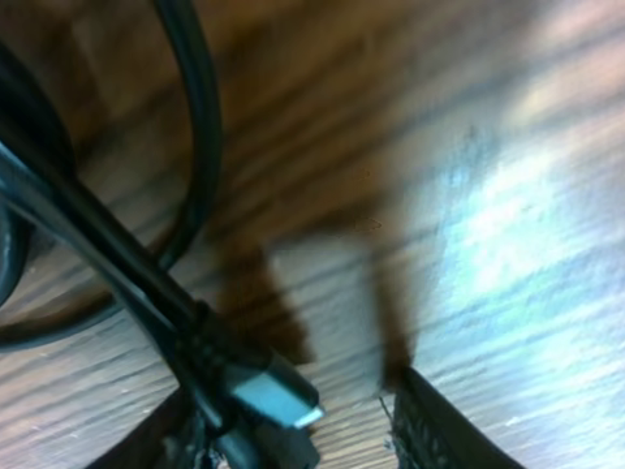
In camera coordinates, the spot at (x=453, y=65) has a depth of 0.06 m.
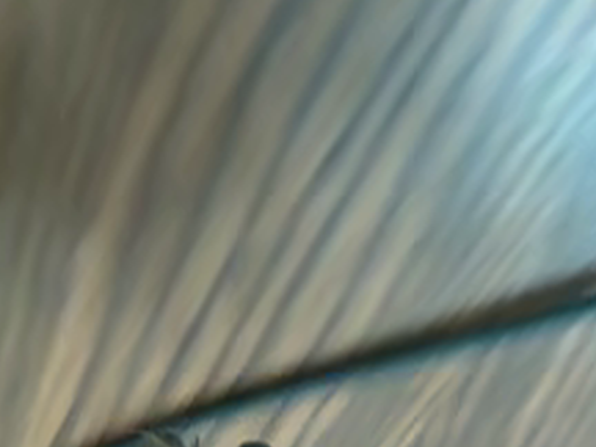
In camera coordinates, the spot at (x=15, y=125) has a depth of 0.12 m.
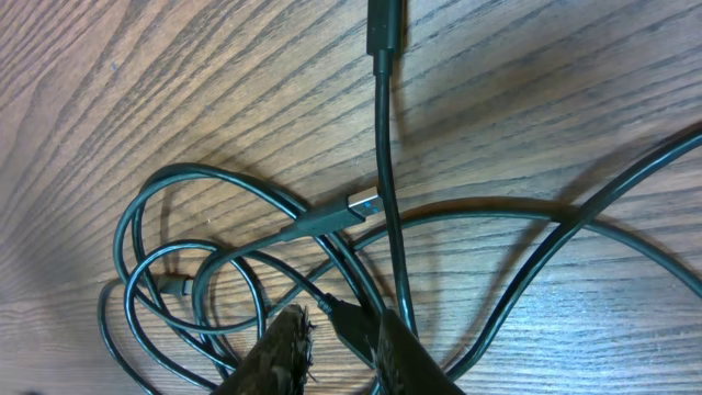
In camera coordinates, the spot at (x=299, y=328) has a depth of 0.08 m.
